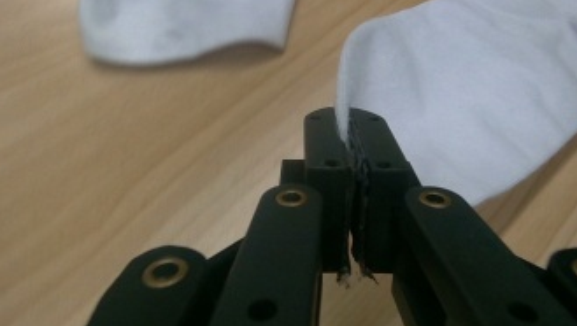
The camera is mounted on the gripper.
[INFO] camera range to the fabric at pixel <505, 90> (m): 0.168
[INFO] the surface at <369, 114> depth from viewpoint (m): 0.113
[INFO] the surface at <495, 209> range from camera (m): 0.155
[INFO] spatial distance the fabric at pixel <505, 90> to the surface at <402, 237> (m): 0.126
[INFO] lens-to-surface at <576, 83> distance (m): 0.174
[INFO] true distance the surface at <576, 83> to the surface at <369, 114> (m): 0.133
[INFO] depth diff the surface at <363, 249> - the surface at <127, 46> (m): -0.108
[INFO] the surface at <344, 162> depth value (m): 0.087
